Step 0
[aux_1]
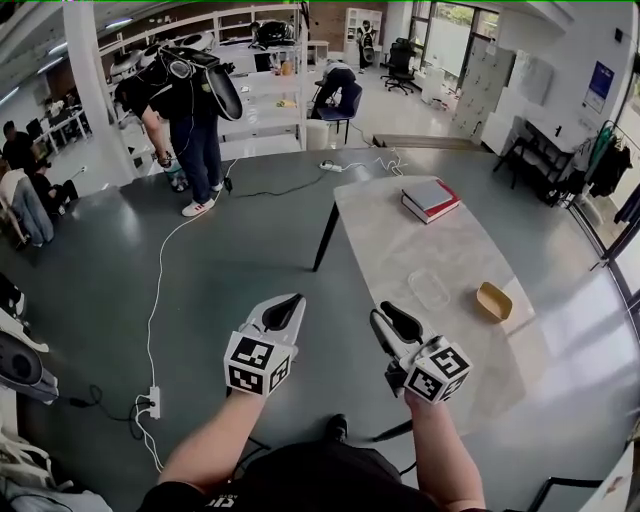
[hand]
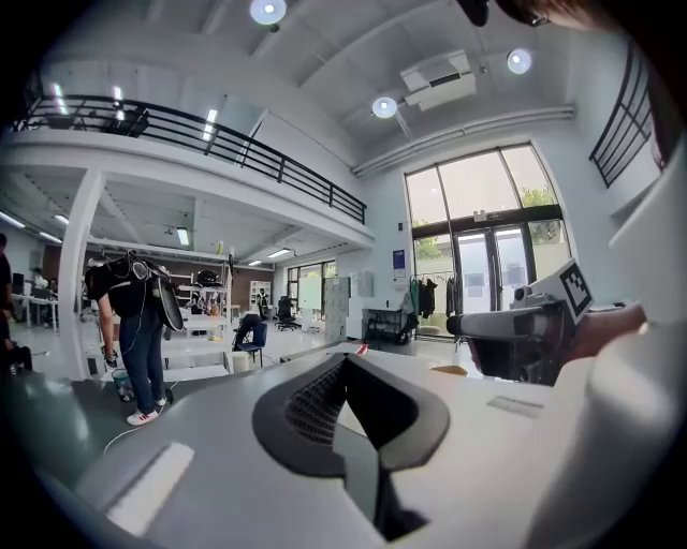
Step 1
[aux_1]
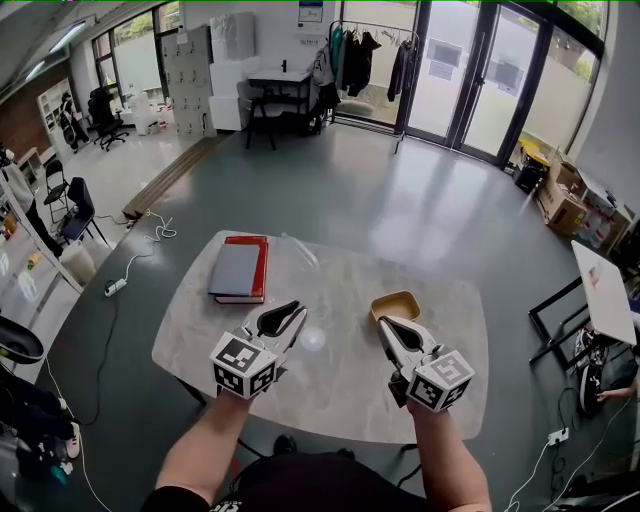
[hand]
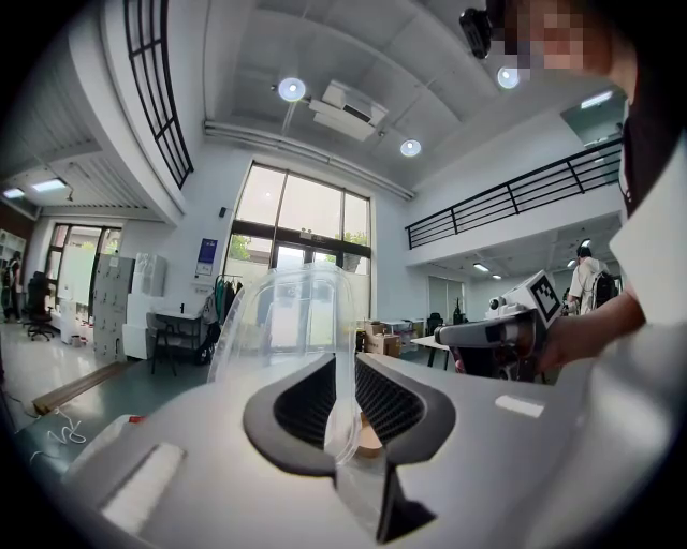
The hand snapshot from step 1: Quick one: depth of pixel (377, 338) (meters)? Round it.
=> approx. 3.5 m
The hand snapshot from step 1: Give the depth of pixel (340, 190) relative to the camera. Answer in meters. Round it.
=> approx. 4.4 m
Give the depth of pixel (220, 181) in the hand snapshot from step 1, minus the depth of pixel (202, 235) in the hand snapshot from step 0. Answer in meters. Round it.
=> -0.7 m
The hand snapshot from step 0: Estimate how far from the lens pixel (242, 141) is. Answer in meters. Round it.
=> approx. 2.1 m
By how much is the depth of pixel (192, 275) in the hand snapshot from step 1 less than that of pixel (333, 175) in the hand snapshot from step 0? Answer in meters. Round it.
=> 1.6 m
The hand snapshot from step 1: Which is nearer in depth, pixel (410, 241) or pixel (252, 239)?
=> pixel (252, 239)
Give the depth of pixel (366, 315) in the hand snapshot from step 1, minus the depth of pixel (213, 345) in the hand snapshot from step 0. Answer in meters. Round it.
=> 2.5 m
